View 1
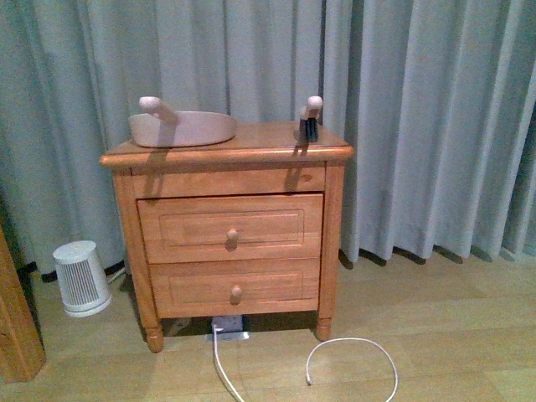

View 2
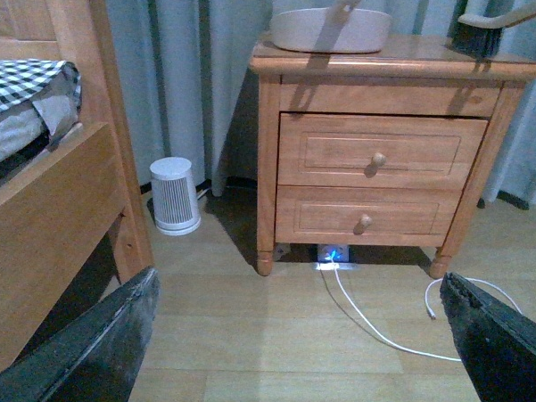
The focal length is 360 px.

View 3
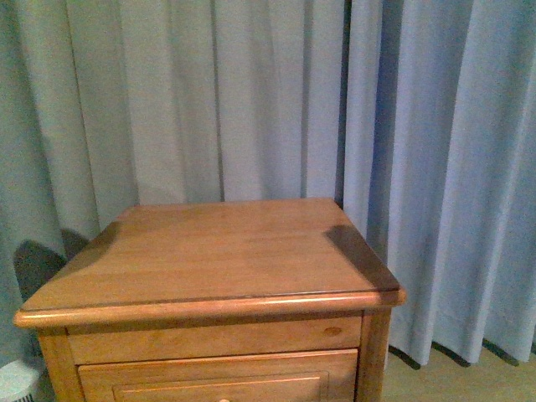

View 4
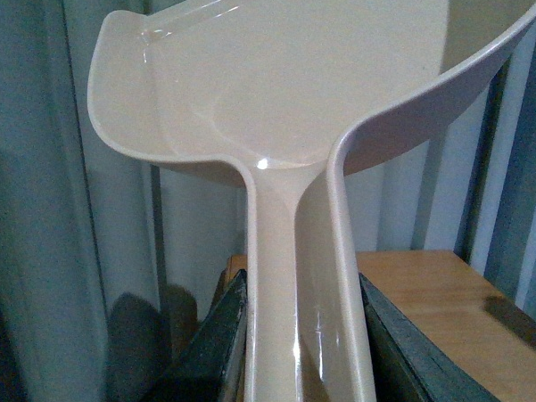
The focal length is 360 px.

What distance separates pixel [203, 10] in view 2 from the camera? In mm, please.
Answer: 918 millimeters
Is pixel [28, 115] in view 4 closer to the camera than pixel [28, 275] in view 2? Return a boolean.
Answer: false
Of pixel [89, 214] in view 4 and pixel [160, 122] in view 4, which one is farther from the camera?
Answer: pixel [89, 214] in view 4
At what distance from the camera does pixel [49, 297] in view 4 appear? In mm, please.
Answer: 681 millimeters
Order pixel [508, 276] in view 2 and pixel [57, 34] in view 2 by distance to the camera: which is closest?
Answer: pixel [57, 34] in view 2
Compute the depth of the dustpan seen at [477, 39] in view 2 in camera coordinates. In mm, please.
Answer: 652 millimeters
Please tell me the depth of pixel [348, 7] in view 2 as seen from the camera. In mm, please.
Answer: 594 millimeters
